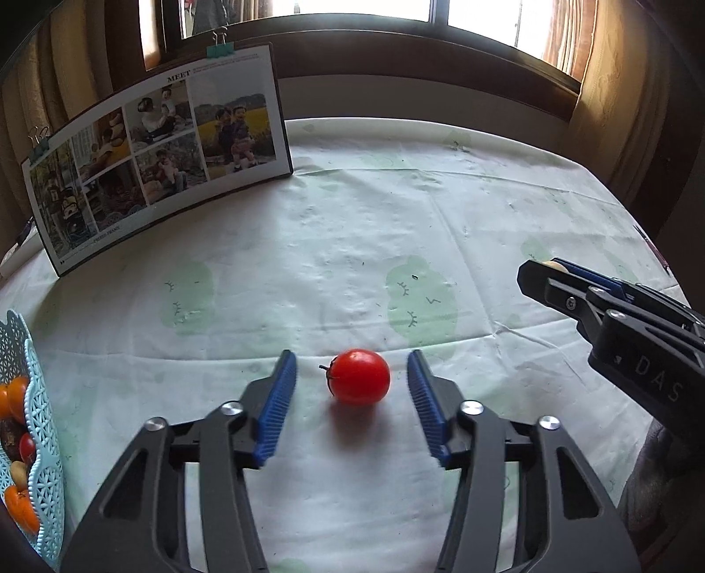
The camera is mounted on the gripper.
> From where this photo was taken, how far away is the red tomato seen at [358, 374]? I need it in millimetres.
That's 111 mm.
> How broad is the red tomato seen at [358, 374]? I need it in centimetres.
It measures about 2.8 cm.
